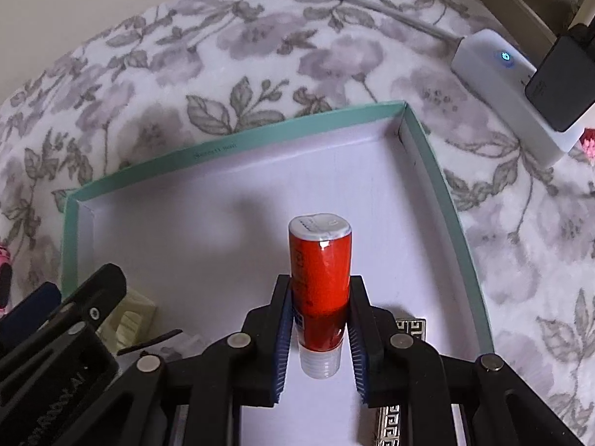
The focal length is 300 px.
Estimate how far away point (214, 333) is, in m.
0.151
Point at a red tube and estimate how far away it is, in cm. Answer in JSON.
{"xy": [321, 276], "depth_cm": 9.4}
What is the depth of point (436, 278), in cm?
15.5
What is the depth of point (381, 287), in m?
0.156
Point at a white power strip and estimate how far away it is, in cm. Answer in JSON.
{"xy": [510, 89], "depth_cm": 17.0}
